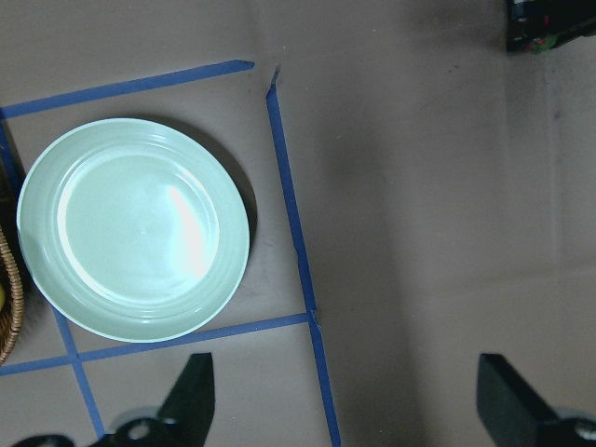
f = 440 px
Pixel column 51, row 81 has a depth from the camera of 0.364 metres.
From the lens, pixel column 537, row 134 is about 0.385 metres away.
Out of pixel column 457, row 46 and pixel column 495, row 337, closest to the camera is pixel column 457, row 46.
